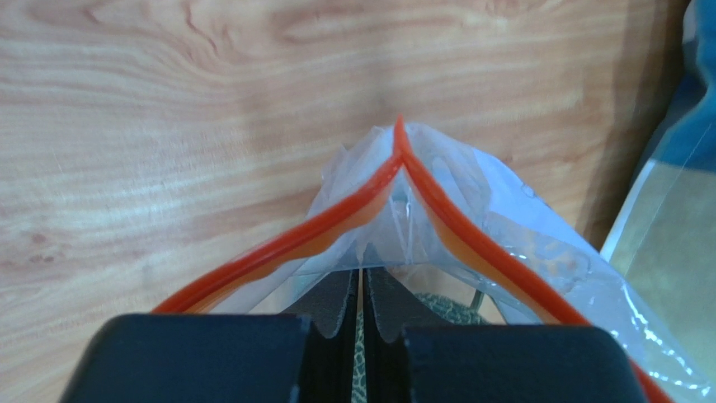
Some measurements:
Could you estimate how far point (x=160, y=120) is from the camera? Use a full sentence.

Looking through the camera, point (x=160, y=120) is about 18.0 cm away.

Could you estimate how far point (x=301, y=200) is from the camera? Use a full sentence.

Looking through the camera, point (x=301, y=200) is about 21.5 cm away.

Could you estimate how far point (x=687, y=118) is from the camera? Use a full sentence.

Looking through the camera, point (x=687, y=118) is about 23.8 cm away.

